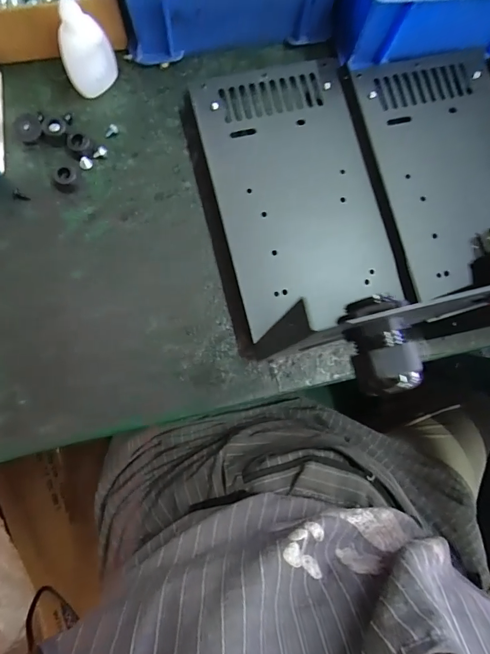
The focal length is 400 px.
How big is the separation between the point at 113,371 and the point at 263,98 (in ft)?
0.947

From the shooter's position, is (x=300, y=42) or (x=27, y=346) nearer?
(x=27, y=346)

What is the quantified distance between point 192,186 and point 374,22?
21.8 cm

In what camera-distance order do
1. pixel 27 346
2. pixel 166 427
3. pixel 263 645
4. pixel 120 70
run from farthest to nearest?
pixel 166 427
pixel 120 70
pixel 27 346
pixel 263 645

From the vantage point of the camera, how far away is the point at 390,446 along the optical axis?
1.766 ft

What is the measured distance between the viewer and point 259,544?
0.841ft

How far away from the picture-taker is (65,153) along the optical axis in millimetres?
371

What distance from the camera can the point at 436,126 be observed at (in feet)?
1.283

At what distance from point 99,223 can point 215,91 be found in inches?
6.42

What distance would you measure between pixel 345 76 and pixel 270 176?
0.124 metres

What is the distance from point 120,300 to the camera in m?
0.356

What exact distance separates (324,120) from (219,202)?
13.3 centimetres

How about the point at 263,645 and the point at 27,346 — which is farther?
the point at 27,346

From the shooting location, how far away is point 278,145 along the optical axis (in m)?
0.378

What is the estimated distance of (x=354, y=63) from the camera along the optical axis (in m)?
0.391

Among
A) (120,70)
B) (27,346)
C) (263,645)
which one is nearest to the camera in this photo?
(263,645)

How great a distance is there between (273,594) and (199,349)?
195mm

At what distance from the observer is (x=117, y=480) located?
465mm

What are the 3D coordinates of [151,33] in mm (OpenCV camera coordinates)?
(-84, -263, 360)

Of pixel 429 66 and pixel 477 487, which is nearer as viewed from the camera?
pixel 429 66

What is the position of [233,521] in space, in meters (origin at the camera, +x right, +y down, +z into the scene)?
(-0.009, 0.144, 0.297)

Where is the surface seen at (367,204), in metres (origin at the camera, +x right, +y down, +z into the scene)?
(0.113, -0.113, 0.371)

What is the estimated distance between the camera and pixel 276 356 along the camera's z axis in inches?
14.17
